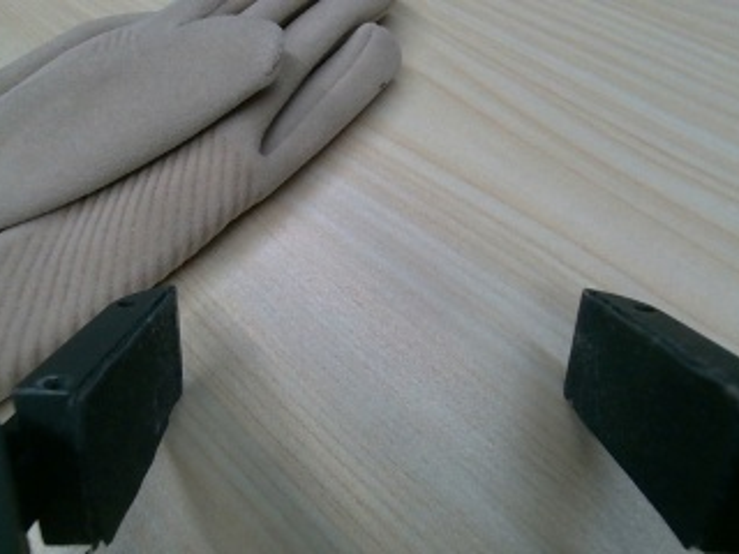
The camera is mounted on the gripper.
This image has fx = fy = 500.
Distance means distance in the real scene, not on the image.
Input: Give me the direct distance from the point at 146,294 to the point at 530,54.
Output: About 0.141 m
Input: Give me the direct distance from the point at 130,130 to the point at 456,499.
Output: About 0.107 m
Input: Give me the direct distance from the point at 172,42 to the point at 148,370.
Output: About 0.093 m
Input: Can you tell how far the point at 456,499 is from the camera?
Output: About 0.098 m
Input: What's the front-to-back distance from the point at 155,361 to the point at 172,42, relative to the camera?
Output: About 0.050 m
